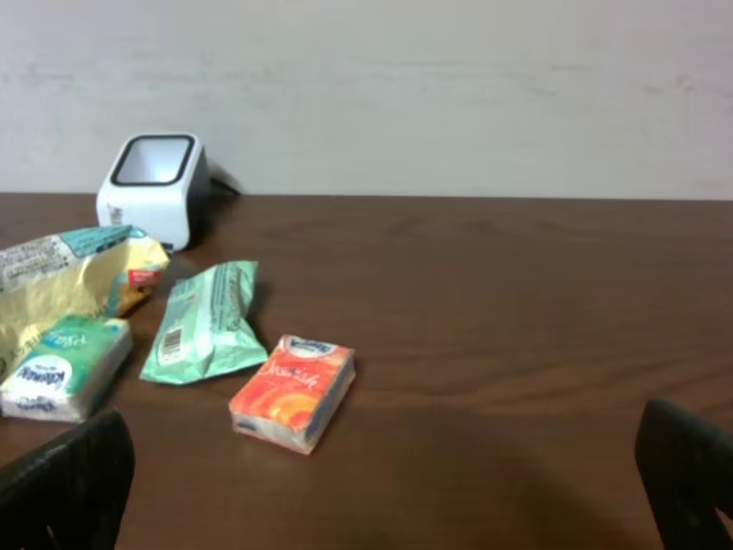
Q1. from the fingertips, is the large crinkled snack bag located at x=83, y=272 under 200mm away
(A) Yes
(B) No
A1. B

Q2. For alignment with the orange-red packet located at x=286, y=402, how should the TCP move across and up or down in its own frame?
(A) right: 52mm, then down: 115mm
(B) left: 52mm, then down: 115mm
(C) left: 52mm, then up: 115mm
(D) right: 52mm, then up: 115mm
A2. B

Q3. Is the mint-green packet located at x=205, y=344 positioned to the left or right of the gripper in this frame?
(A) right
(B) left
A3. B

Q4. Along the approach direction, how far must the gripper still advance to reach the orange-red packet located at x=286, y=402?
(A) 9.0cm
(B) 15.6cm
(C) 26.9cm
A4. B

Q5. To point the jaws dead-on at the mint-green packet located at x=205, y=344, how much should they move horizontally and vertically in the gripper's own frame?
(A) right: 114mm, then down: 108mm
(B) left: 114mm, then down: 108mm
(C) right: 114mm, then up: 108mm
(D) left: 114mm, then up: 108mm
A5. B

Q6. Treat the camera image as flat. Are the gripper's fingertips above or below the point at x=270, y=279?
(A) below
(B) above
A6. A

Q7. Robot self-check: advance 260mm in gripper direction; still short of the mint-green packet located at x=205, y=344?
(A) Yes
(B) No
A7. B

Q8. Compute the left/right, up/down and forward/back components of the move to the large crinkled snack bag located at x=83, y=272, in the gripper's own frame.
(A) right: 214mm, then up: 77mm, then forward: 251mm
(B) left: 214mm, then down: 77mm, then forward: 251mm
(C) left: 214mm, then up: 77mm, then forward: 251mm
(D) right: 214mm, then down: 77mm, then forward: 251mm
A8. B

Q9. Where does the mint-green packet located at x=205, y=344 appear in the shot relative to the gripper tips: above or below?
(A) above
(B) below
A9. A

